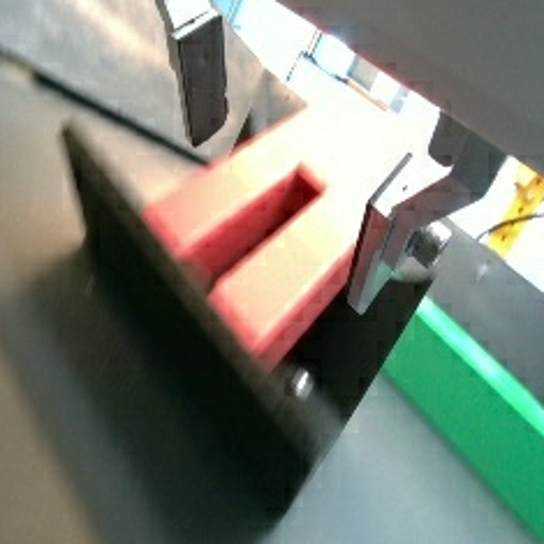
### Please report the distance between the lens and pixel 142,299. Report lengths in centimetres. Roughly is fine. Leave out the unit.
13

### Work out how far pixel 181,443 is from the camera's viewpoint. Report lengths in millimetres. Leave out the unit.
113

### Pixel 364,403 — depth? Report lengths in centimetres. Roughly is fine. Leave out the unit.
23

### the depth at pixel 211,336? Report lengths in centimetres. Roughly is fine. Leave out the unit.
10

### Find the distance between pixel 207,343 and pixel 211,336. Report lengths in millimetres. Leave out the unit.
5

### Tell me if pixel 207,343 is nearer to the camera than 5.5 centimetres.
nope

